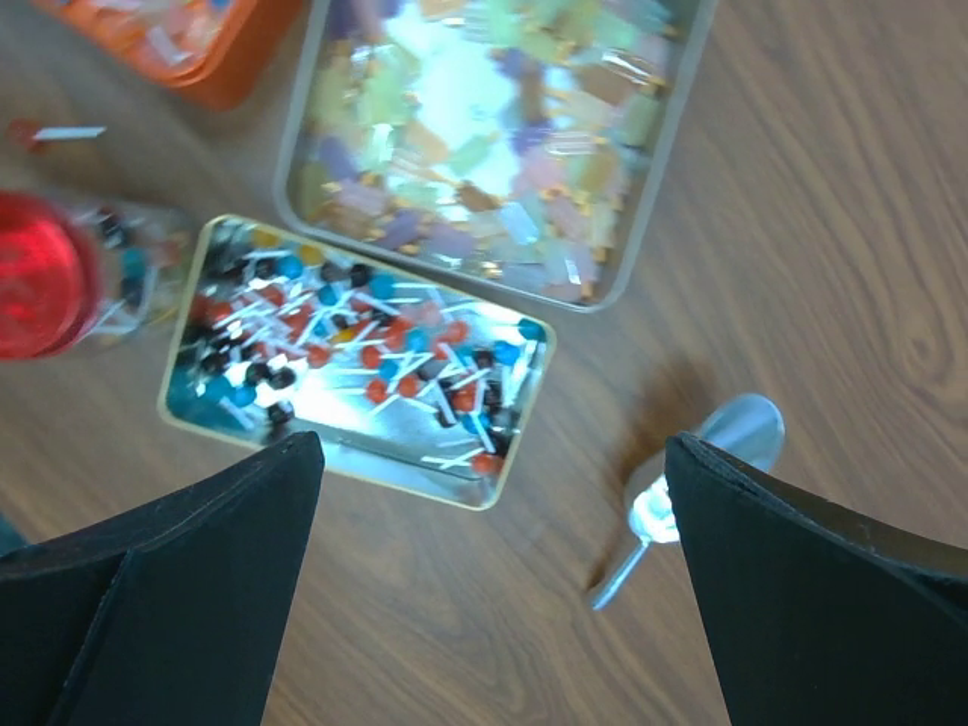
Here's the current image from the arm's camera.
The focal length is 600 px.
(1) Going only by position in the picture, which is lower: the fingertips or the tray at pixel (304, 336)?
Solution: the fingertips
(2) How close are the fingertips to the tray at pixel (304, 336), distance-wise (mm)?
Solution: 232 millimetres
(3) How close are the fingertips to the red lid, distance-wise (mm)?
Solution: 184 millimetres
